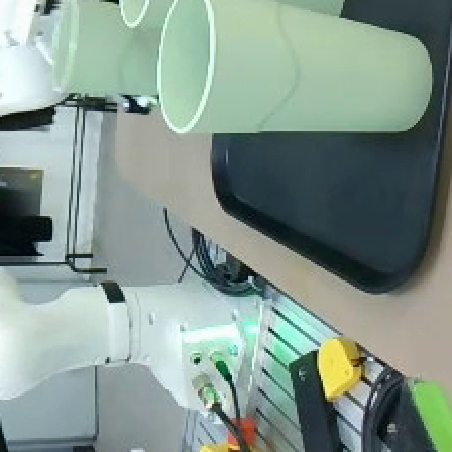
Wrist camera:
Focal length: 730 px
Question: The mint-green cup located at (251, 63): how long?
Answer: 17.1 cm

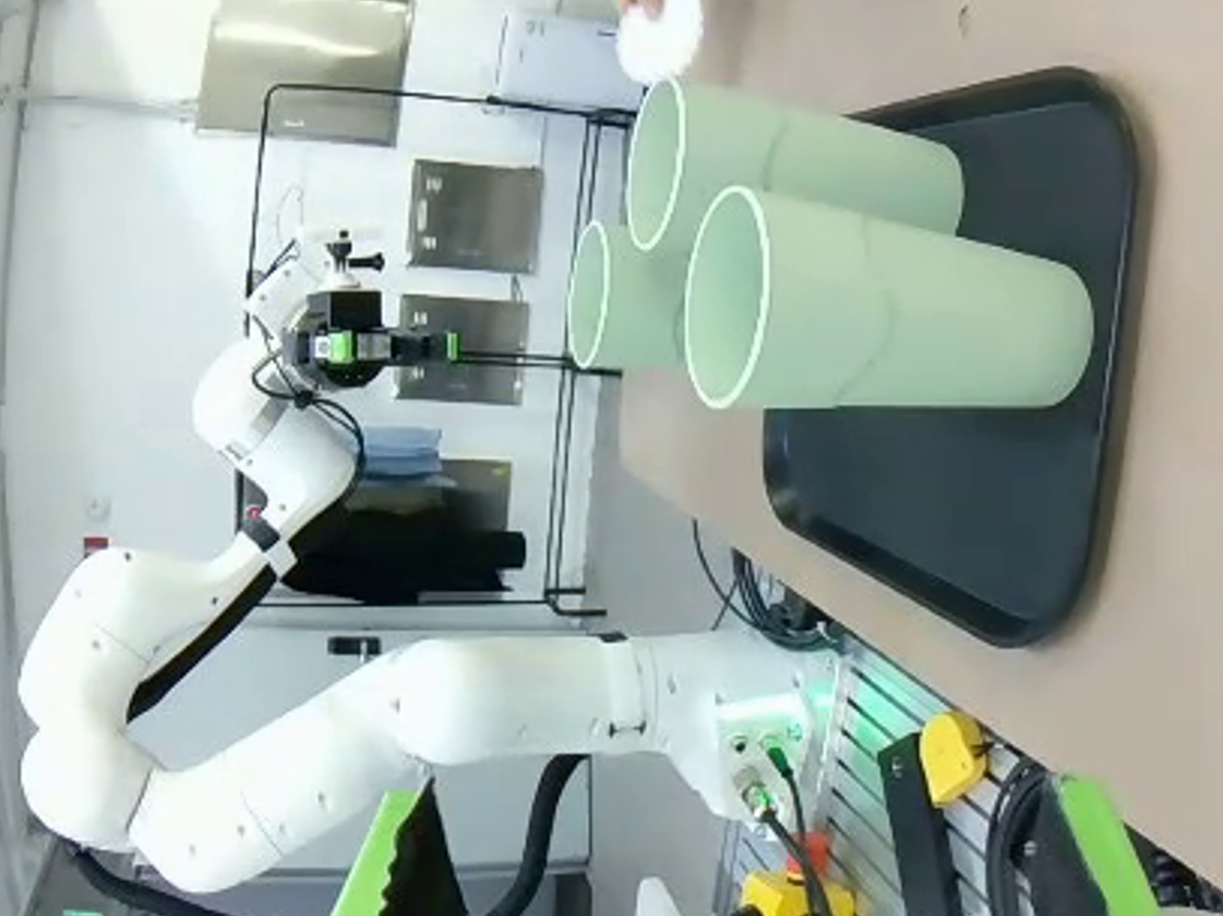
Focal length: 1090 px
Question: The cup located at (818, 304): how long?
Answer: 17.0 cm

